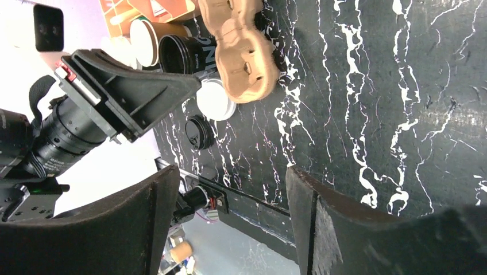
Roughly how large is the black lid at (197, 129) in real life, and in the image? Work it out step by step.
True size ≈ 8.4 cm
Opposite edges: (194, 116), (203, 148)
Size in the image = sqrt((203 - 194)^2 + (148 - 116)^2) = 33 px
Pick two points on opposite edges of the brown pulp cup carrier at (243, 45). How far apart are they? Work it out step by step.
True size ≈ 8.5 cm
Opposite edges: (215, 53), (267, 40)
Size in the image = sqrt((267 - 215)^2 + (53 - 40)^2) = 54 px
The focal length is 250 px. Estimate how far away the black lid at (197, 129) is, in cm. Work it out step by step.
Depth = focal length * true size / size in the image = 250 * 8.4 / 33 = 63.6 cm
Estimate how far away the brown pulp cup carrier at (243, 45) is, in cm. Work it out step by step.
Depth = focal length * true size / size in the image = 250 * 8.5 / 54 = 39.4 cm
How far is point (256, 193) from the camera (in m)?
0.565
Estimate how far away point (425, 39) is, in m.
0.261
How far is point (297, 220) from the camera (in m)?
0.117
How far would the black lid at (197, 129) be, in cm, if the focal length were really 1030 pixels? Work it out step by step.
Depth = focal length * true size / size in the image = 1030 * 8.4 / 33 = 262.2 cm
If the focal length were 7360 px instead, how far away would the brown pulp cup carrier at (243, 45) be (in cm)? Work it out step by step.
Depth = focal length * true size / size in the image = 7360 * 8.5 / 54 = 1158.5 cm
